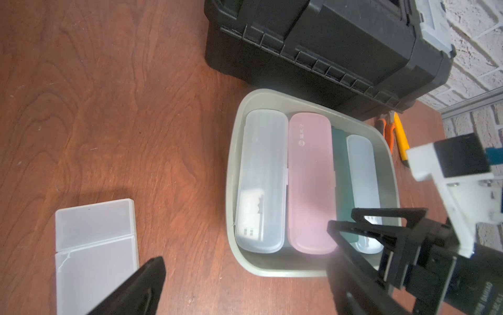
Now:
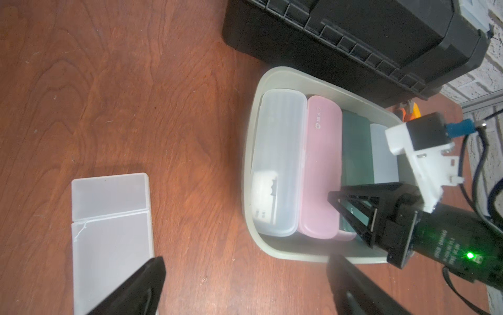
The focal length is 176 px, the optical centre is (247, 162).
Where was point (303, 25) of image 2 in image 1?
[279, 52]
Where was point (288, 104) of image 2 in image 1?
[269, 123]
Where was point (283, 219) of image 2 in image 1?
[270, 235]
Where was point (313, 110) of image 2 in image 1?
[295, 128]
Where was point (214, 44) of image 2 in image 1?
[198, 68]
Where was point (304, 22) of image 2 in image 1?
[279, 49]
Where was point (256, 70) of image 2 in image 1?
[239, 91]
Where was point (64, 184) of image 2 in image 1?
[48, 214]
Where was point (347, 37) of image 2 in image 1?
[321, 60]
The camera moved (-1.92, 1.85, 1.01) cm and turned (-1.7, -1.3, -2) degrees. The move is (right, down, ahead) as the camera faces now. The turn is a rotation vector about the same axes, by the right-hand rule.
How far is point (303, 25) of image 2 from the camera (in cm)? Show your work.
In image 1: (279, 52)
Lens distortion: small, but non-square pixels can throw off triangulation
Depth by eye ≈ 24.2 cm
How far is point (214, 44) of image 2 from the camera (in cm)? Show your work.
In image 1: (198, 68)
Lens distortion: small, but non-square pixels can throw off triangulation
Depth by eye ≈ 30.2 cm
